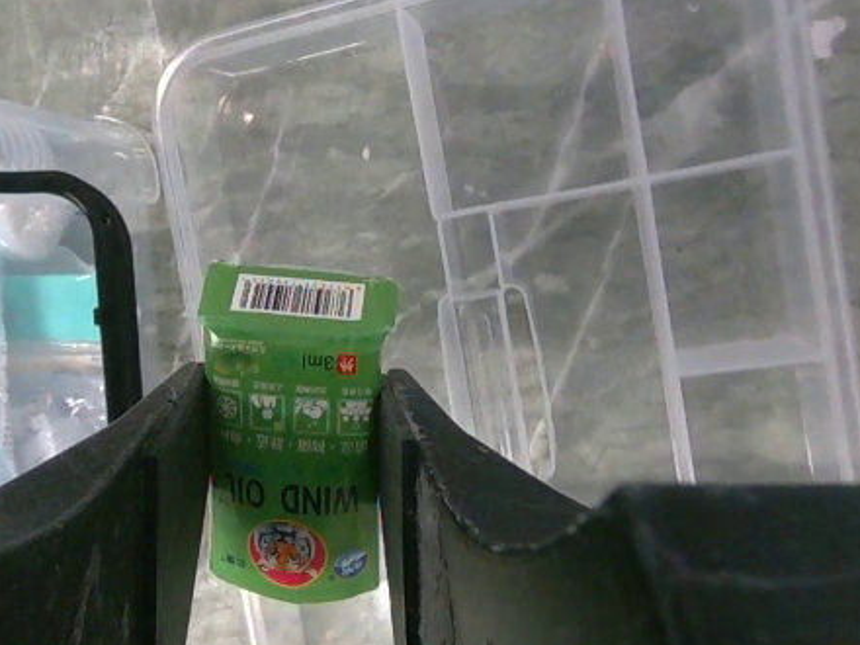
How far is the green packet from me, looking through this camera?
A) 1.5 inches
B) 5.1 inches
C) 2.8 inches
B) 5.1 inches
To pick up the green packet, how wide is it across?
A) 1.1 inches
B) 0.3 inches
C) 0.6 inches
A) 1.1 inches
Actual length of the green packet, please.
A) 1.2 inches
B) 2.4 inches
B) 2.4 inches
